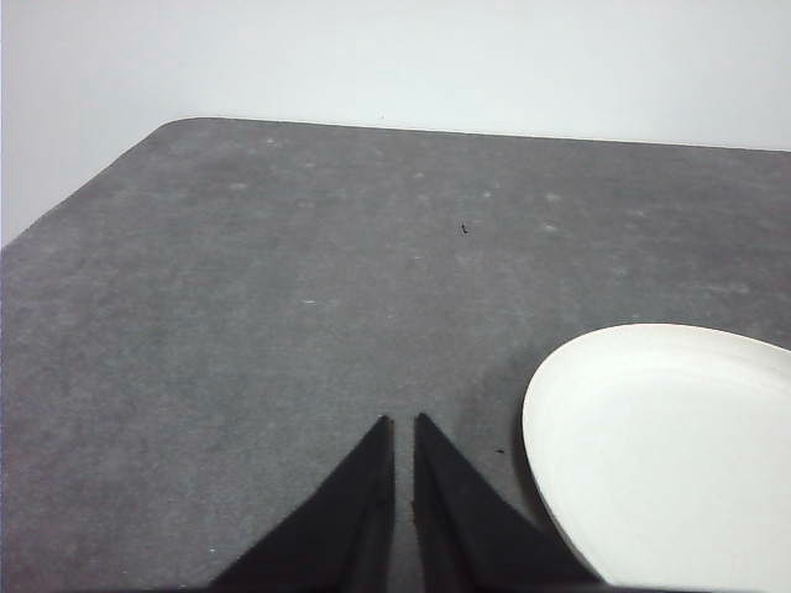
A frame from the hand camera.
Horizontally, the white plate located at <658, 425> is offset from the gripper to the right.
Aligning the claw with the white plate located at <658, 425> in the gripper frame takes 13.1 cm right and 9.5 cm down.
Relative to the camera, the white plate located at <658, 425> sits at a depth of 29.4 cm.
